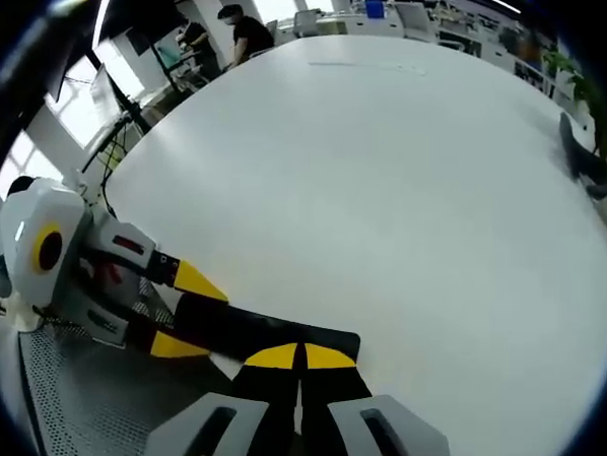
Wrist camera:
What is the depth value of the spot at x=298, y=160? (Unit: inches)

9.2 in

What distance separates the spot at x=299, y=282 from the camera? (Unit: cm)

16.0 cm

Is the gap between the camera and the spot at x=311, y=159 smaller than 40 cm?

yes

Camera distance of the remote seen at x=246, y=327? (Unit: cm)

13.9 cm

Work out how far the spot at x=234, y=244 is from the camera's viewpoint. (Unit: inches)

7.6 in

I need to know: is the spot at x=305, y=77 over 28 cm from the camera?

yes

